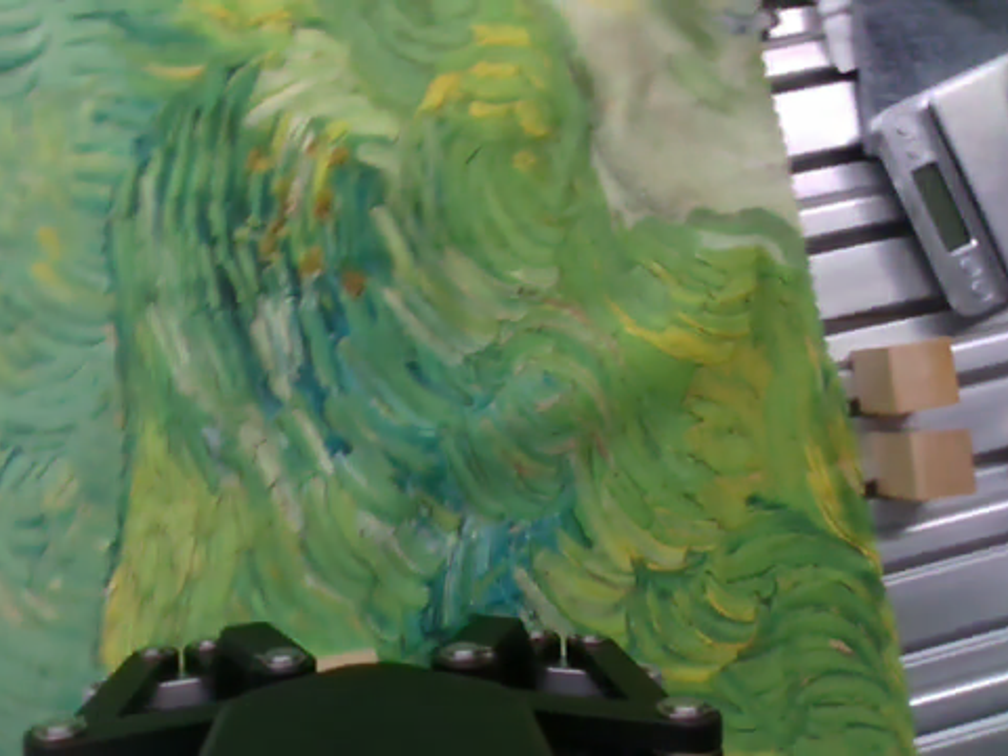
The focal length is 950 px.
Tip to tip, the block at [904, 376] measures about 4.3 cm.
Width-wise, the block at [904, 376] comes in at 2.9 cm.
